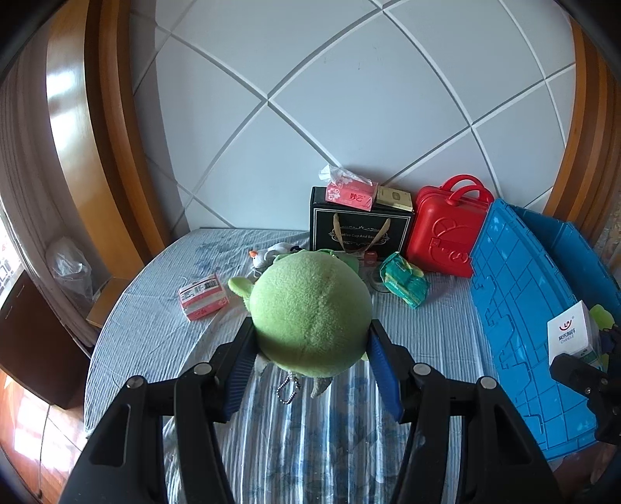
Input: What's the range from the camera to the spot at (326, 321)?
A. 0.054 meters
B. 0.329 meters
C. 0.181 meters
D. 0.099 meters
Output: D
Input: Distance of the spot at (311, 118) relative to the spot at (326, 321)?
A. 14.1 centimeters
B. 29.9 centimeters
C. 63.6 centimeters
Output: C
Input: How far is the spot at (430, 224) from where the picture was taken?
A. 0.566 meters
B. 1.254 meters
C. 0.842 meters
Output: A
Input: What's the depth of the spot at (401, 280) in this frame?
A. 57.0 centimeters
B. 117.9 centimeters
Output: A
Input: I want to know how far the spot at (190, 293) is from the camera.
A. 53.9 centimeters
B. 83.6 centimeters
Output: A
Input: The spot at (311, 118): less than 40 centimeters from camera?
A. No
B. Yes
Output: A
